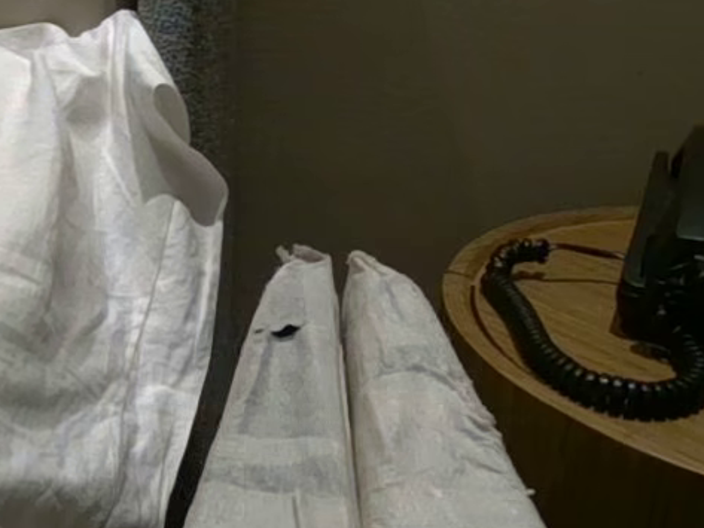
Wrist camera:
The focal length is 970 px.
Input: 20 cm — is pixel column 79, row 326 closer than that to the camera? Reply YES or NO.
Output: NO
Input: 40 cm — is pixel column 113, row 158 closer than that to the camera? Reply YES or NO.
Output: NO
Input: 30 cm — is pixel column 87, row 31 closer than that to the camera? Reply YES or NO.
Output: NO
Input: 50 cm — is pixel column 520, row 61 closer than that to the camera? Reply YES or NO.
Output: NO
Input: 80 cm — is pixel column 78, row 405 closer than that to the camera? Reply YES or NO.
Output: YES
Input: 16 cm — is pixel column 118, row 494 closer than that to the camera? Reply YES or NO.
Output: NO
